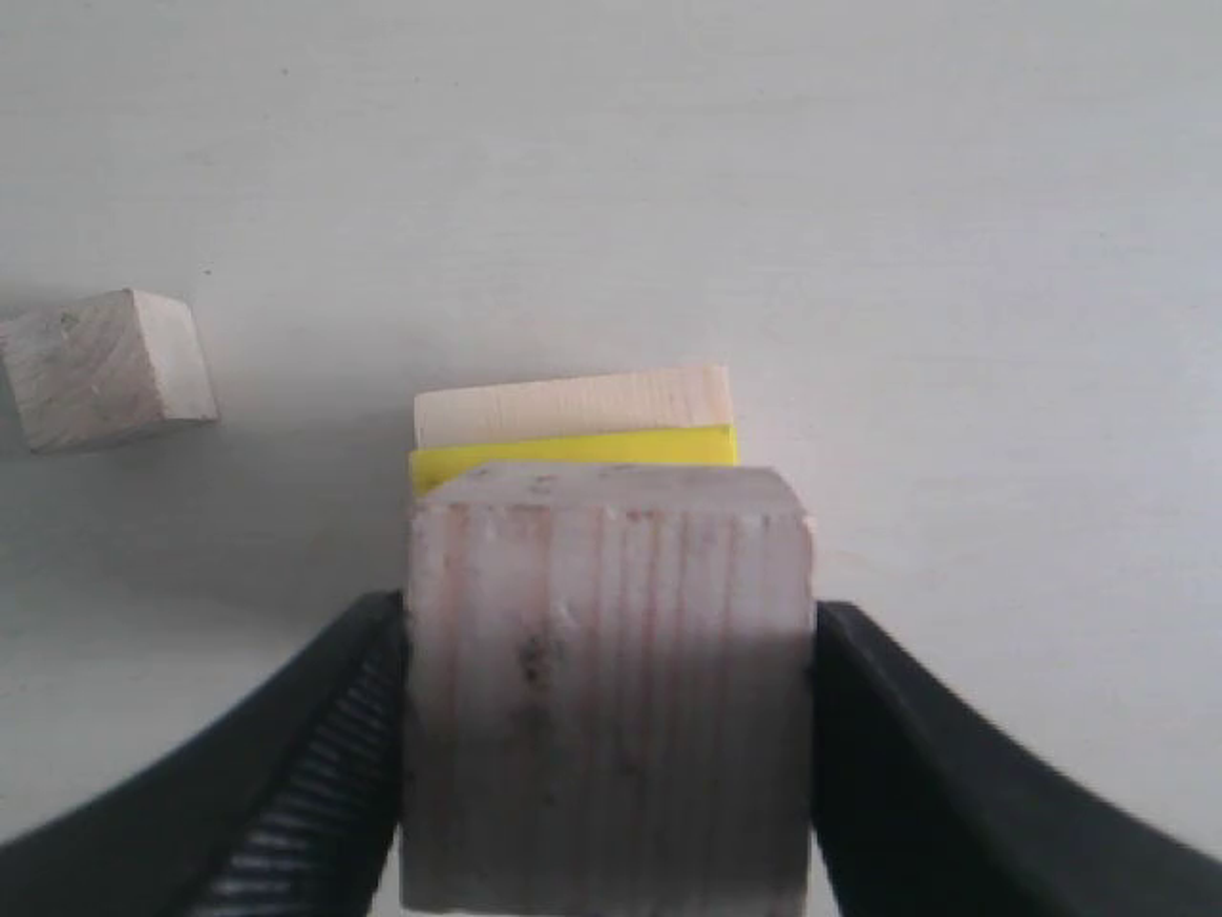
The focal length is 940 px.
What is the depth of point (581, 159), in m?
0.308
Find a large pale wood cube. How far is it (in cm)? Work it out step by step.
Position in the image: (613, 616)
Endpoints: (409, 687), (808, 693)
Apparent size = √((808 - 409)² + (693 - 687)²) = 399 px
Physical size ≈ 4.5 cm
Depth = focal length × physical size / apparent size = 940 × 4.5 / 399 = 10.6 cm
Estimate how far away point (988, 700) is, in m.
0.314
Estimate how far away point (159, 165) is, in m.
0.301
